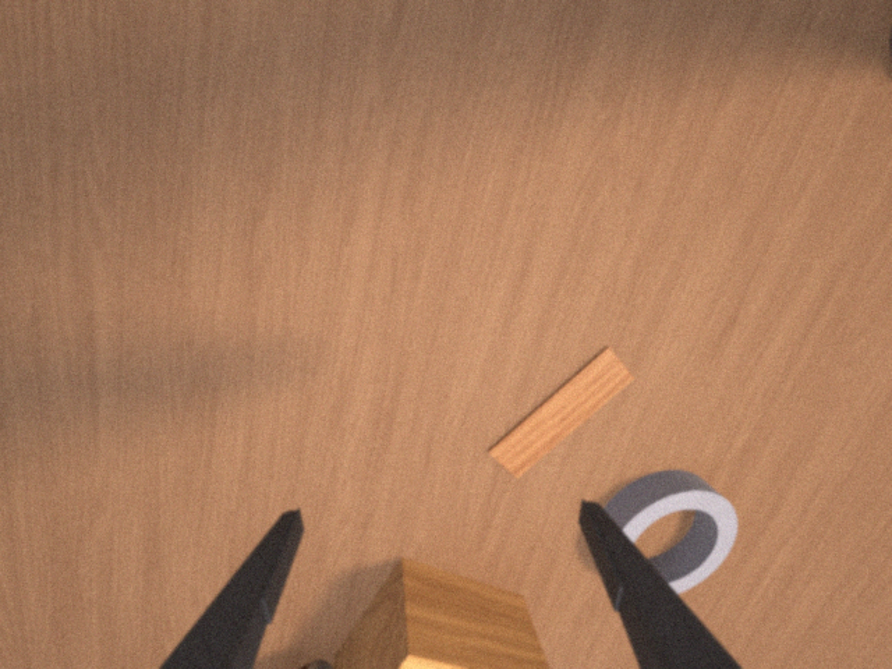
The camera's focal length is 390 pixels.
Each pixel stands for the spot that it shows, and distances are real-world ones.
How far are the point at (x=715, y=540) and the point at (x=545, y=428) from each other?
7.1 inches.

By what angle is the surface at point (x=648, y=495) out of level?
89 deg.

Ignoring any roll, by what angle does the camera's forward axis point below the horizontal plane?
68 deg.

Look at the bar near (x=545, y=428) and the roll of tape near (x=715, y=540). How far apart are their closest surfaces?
3.1 inches.

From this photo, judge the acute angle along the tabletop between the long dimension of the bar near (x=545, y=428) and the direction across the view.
43 deg.

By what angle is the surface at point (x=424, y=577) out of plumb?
0 deg.

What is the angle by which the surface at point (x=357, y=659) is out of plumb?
0 deg.

